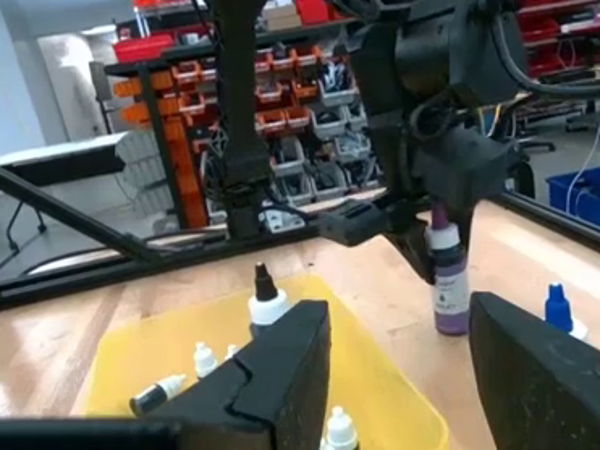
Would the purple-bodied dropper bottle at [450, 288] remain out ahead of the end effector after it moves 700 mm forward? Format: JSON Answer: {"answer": false}
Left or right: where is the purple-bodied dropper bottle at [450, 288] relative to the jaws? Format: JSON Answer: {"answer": "right"}
